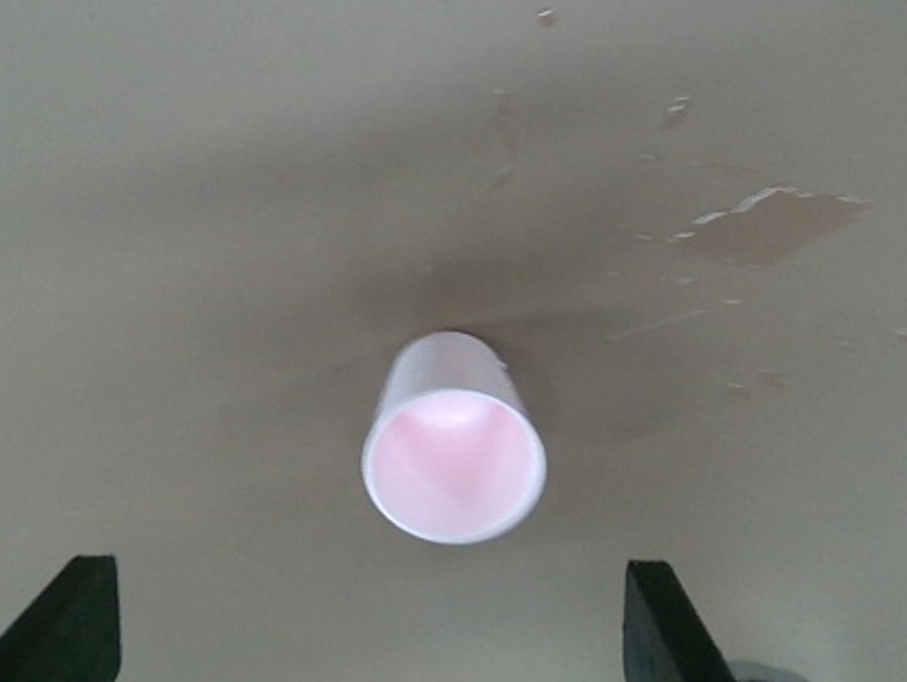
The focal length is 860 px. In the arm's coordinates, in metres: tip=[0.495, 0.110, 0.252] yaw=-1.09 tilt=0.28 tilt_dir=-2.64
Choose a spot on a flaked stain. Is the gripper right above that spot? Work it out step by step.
Flaked stain: at (775, 224)
Spot straight below the gripper: (402, 188)
Offset right in the image: about 0.181 m
Offset up in the image: about -0.022 m
Image right, in the arm's axes = (cos(yaw), sin(yaw)) = (cos(-1.09), sin(-1.09)) = (0.462, -0.887)
Image up, in the arm's axes = (-sin(yaw), cos(yaw)) = (0.887, 0.462)
Move = offset right * image right + offset up * image up = 0.181 * (0.462, -0.887) + (-0.022) * (0.887, 0.462) = (0.064, -0.171) m
Target = tip + move = (0.495, 0.110) + (0.064, -0.171) = (0.559, -0.061) m
Length of the move = sqrt(0.064^2 + (-0.171)^2) = 0.183 m
Lined up (within 0.02 m)? 0.183 >= 0.02, so no
